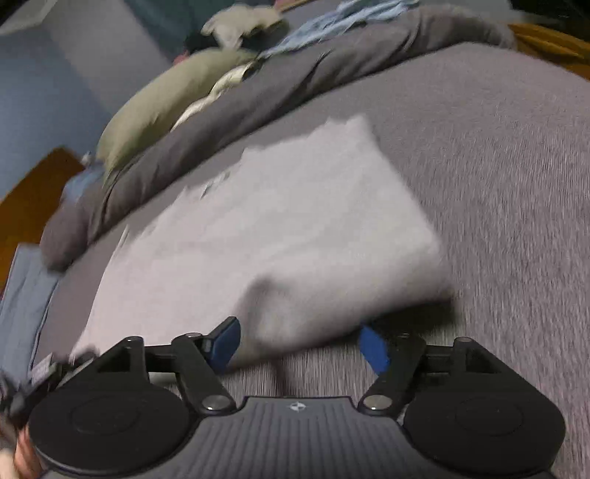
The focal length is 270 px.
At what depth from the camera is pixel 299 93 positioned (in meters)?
0.556

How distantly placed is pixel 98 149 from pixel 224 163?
2.890 feet

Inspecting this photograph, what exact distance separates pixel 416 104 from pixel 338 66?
0.289 metres

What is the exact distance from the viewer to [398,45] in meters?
0.466

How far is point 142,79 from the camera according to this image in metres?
2.013

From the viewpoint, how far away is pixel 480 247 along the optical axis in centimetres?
16.6

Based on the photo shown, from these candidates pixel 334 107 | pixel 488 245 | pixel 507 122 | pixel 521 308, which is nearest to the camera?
pixel 521 308

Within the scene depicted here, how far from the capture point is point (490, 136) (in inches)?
8.68

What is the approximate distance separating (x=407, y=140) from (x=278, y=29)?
2338mm

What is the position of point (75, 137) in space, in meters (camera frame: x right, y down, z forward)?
(-1.993, -1.077, 1.710)

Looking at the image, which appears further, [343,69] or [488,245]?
[343,69]

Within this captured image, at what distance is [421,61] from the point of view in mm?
453

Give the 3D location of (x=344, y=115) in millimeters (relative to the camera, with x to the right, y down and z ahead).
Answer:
(88, -243, 425)

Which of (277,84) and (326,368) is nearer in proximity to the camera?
(326,368)

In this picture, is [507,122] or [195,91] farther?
[195,91]

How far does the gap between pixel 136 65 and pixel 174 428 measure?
3087 mm

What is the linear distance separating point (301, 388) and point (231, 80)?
3.234ft

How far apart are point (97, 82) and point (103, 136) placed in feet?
6.784

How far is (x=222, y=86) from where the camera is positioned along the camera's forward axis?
828 mm

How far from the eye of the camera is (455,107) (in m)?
0.283

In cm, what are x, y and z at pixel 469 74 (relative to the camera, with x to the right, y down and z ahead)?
(30.5, -31.7, 32.3)

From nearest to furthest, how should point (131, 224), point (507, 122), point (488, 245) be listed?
point (488, 245)
point (507, 122)
point (131, 224)

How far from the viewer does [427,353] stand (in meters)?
0.081
